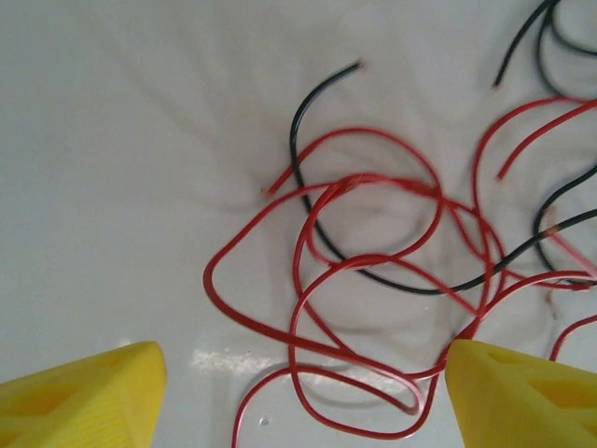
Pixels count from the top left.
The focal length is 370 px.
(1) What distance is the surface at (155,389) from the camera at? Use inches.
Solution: 3.5
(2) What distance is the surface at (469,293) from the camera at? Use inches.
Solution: 7.6
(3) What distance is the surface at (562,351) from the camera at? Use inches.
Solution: 8.1
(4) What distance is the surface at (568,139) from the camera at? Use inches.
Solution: 7.5
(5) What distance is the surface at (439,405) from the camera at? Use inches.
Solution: 7.9
